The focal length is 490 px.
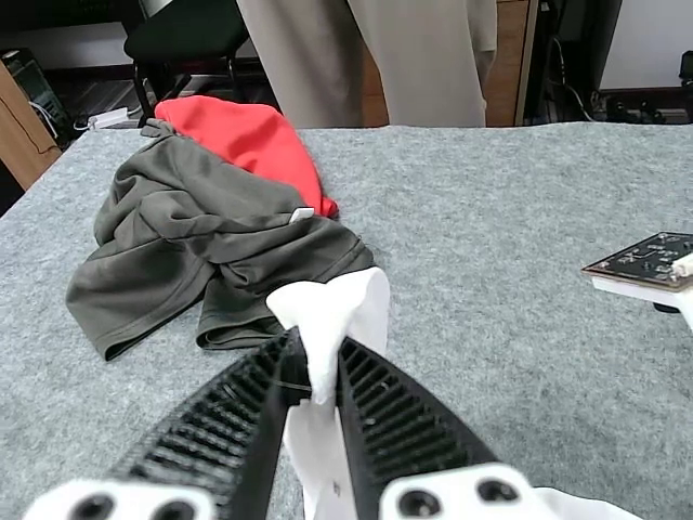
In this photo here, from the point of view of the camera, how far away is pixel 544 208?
39.5 cm

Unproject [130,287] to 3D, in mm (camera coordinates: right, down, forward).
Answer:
(-155, 25, 379)

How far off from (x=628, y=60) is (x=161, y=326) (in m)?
1.35

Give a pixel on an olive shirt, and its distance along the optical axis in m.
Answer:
(196, 244), 0.333 m

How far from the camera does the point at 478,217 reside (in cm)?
39.9

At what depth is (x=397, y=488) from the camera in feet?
0.25

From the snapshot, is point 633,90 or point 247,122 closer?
point 247,122

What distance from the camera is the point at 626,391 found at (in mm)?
285

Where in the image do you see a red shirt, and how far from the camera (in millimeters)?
(244, 134), 465 millimeters

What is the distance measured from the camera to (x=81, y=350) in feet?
1.22

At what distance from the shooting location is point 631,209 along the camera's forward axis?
37.9 cm

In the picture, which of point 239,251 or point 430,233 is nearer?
point 239,251

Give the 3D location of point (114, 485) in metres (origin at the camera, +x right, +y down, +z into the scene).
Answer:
(-0.033, 0.035, 0.075)

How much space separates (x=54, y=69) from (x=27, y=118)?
1.01 metres

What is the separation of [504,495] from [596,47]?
58.40 inches

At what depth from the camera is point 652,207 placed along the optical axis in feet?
1.24

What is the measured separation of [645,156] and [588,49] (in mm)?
1086

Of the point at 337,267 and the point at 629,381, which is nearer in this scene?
the point at 629,381

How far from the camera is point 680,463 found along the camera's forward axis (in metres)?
0.25
